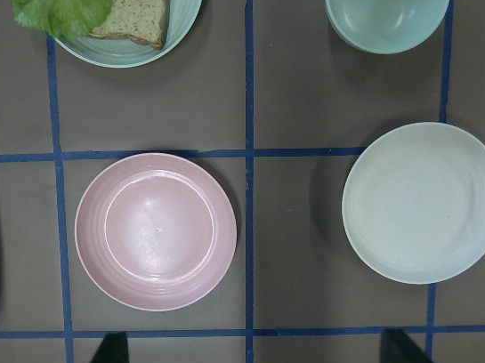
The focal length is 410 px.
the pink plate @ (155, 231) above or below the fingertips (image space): above
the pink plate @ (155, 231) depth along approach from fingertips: 0.38m
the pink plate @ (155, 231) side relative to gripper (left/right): left
